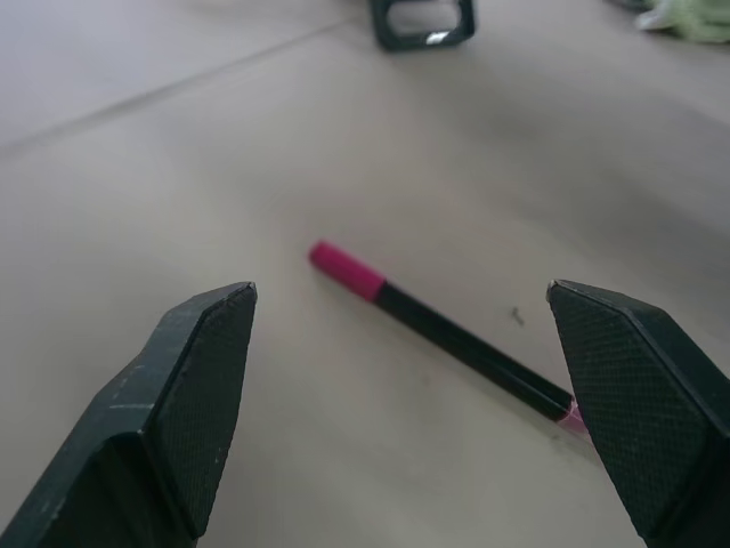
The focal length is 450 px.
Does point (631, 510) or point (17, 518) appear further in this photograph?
point (631, 510)

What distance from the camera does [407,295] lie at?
172 millimetres

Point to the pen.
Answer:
(440,332)

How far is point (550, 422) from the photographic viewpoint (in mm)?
155

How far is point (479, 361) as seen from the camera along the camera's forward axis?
0.529 ft

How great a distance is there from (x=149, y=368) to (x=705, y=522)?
0.256 ft

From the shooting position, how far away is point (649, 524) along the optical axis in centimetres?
6.6

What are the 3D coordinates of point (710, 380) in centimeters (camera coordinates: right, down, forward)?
(4.7, 1.4, 6.0)

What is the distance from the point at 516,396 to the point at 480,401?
0.045 ft

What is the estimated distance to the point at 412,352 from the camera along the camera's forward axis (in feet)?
0.535

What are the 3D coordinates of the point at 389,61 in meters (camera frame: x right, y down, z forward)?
(0.015, -0.142, 0.291)

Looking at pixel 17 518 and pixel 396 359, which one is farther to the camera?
pixel 396 359

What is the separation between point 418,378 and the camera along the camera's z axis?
157 millimetres

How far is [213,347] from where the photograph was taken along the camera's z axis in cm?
7.4

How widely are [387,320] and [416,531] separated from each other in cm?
7.3

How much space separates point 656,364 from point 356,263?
0.403 ft

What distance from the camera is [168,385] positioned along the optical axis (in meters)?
0.061

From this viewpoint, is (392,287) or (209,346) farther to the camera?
(392,287)
